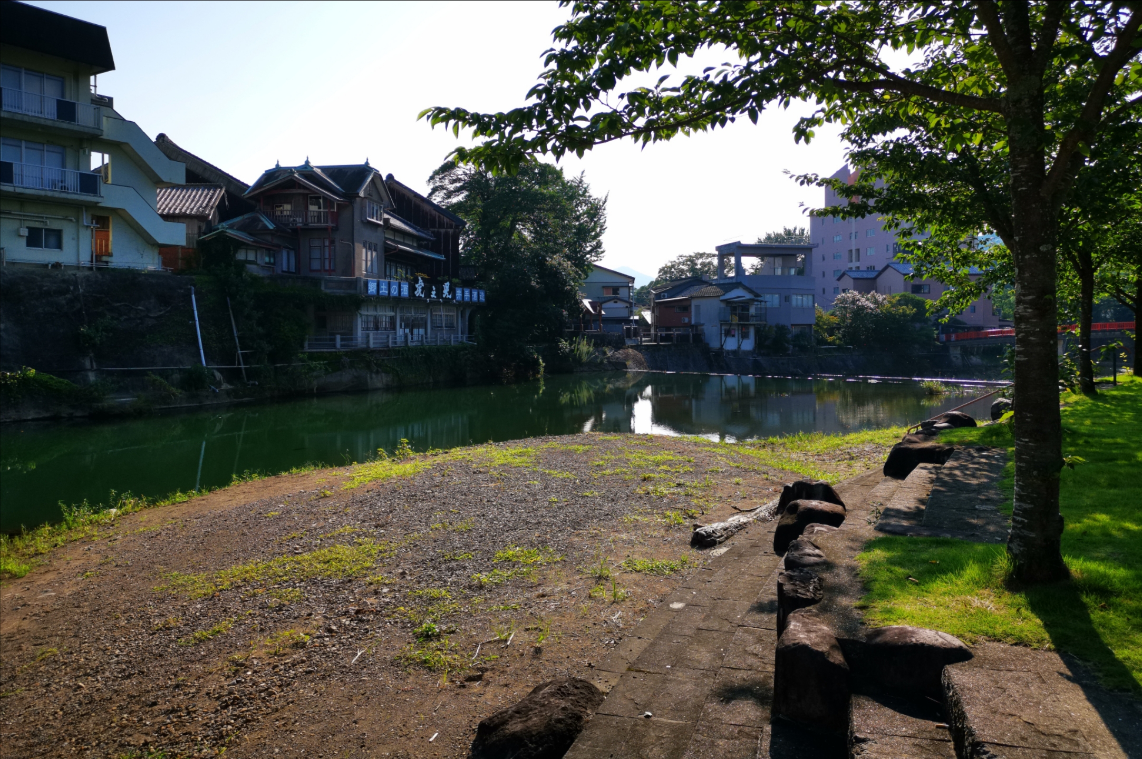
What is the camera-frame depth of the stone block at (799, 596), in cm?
414.1
